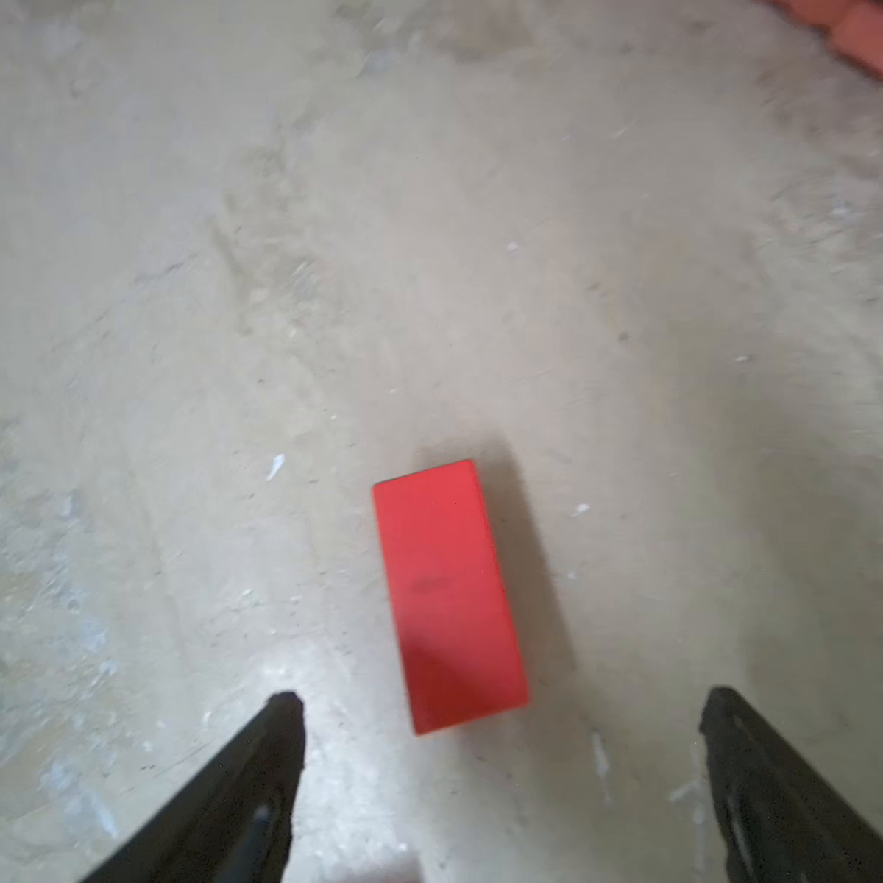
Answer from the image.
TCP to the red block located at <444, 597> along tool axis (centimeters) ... 3.7
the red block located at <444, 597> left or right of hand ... left
